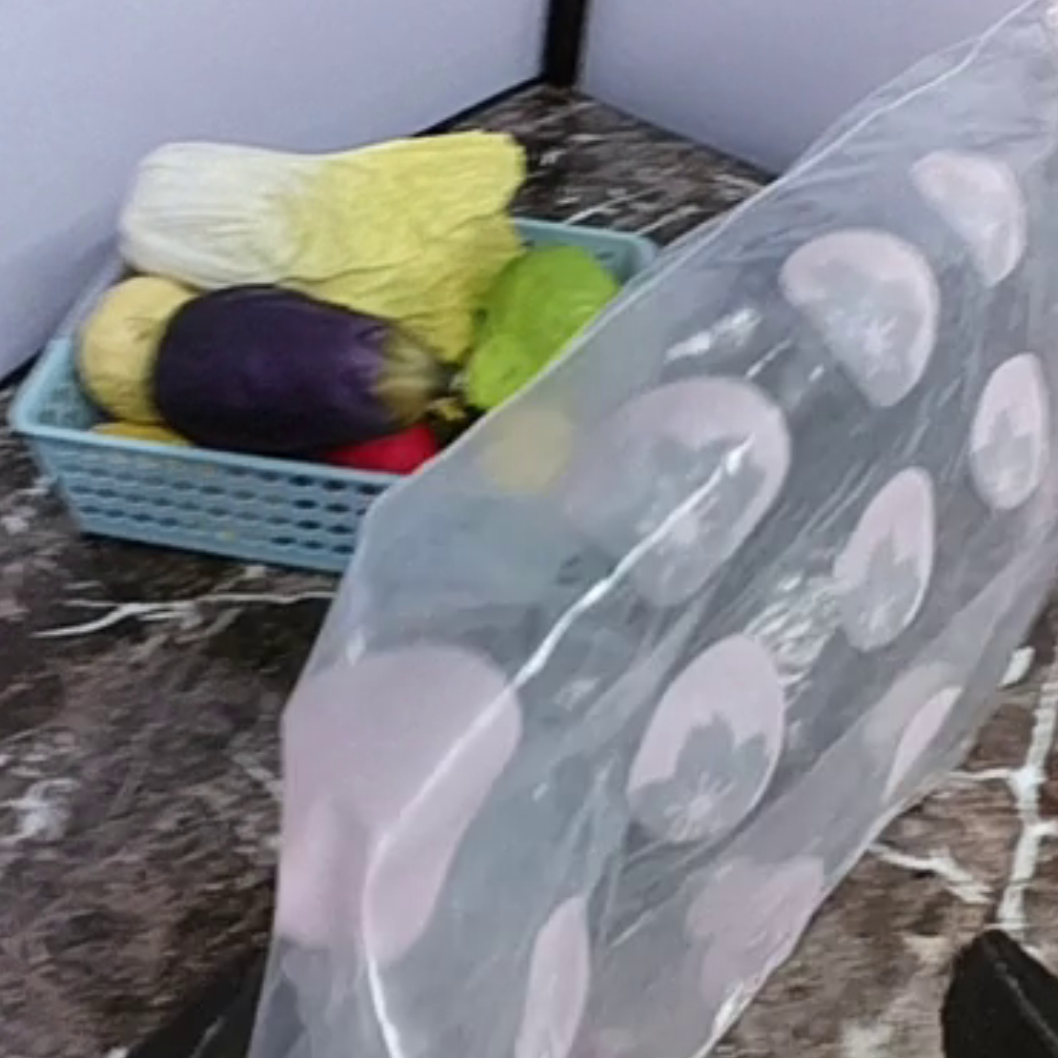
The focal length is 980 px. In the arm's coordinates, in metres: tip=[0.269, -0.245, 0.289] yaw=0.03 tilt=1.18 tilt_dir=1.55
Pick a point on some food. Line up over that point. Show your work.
Food: at (270, 373)
Where the gripper would land: below the image
Error right in the image ≈ -0.118 m
Error up in the image ≈ 0.260 m
Image right, in the arm's axes = (cos(yaw), sin(yaw)) = (cos(0.03), sin(0.03)) = (1.000, 0.030)
Image up, in the arm's axes = (-sin(yaw), cos(yaw)) = (-0.030, 1.000)
Move = error right · image right + error up · image up = -0.118 · (1.000, 0.030) + 0.260 · (-0.030, 1.000) = (-0.126, 0.256) m
New position = tip + move = (0.269, -0.245) + (-0.126, 0.256) = (0.143, 0.011) m
Distance to move = √((-0.126)² + 0.256²) = 0.285 m
Lined up before the move (within 0.02 m)? 0.285 ≥ 0.02, so no
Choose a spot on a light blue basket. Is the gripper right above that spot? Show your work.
Light blue basket: at (264, 510)
Where the gripper would land: below the image
Error right in the image ≈ -0.132 m
Error up in the image ≈ 0.258 m
Image right, in the arm's axes = (cos(yaw), sin(yaw)) = (cos(0.03), sin(0.03)) = (1.000, 0.030)
Image up, in the arm's axes = (-sin(yaw), cos(yaw)) = (-0.030, 1.000)
Move = error right · image right + error up · image up = -0.132 · (1.000, 0.030) + 0.258 · (-0.030, 1.000) = (-0.140, 0.254) m
New position = tip + move = (0.269, -0.245) + (-0.140, 0.254) = (0.129, 0.009) m
Distance to move = √((-0.140)² + 0.254²) = 0.290 m
Lined up (within 0.02 m)? 0.290 ≥ 0.02, so no
